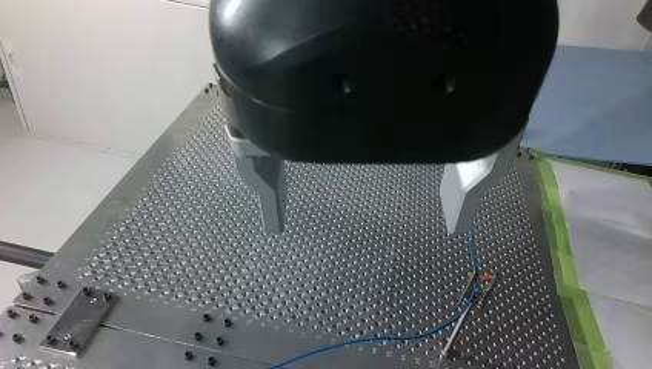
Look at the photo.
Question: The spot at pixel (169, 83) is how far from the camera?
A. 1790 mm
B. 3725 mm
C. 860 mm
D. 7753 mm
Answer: A

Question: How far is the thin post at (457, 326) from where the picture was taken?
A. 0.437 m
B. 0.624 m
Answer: B

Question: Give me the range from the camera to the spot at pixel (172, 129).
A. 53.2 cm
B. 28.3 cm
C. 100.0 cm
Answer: C

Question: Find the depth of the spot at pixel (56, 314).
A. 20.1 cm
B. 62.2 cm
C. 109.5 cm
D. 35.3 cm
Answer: B

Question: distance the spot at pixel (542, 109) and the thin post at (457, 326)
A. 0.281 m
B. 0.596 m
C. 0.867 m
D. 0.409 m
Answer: C

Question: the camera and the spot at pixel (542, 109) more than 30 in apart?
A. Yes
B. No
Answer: A

